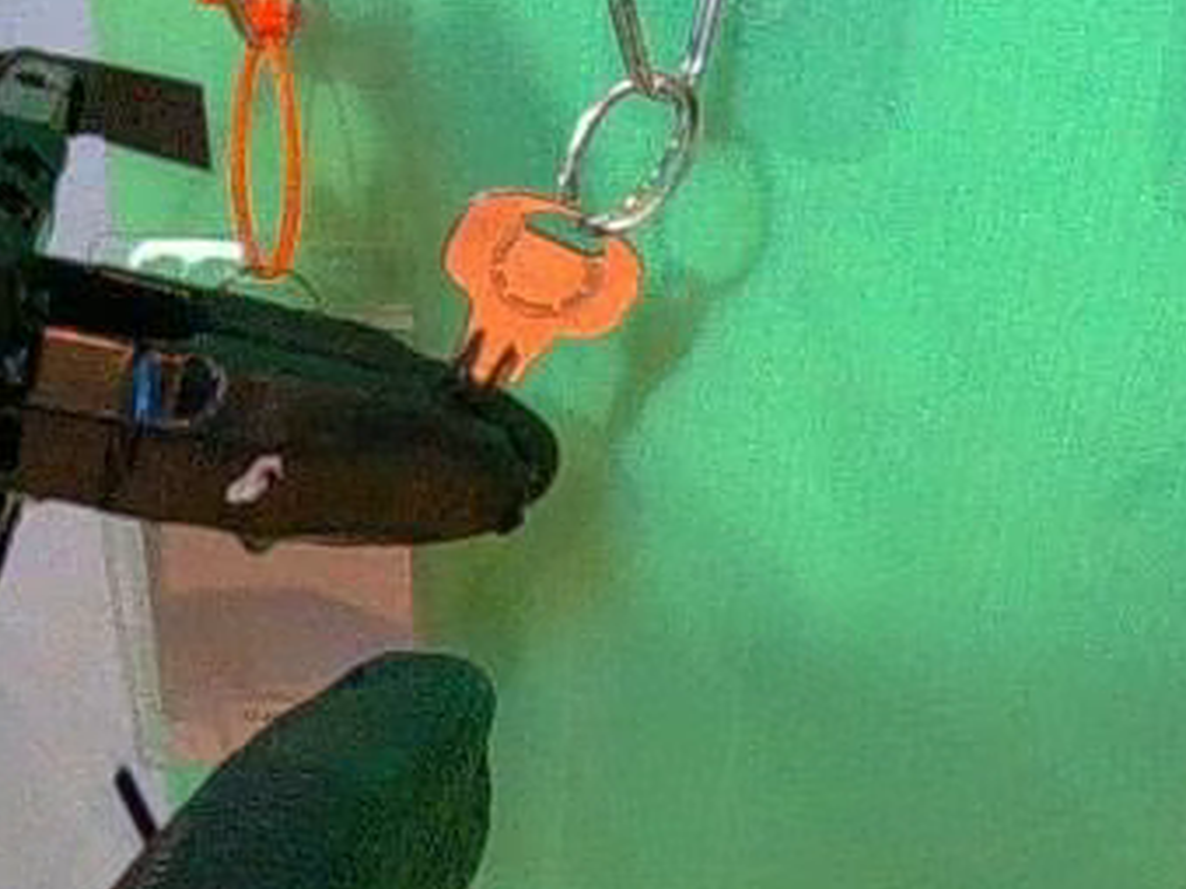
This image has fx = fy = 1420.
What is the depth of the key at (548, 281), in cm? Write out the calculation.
Physical size ≈ 2.5 cm
Edge pixels: (467, 293), (643, 267)
Size in pixels = √((643 − 467)² + (293 − 267)²) = 178 px
Depth = focal length × physical size ÷ size in pixels = 1420 × 2.5 ÷ 178 = 19.9 cm
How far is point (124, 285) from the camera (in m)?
0.187
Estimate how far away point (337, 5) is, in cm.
24.5
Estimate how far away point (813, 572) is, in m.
0.201
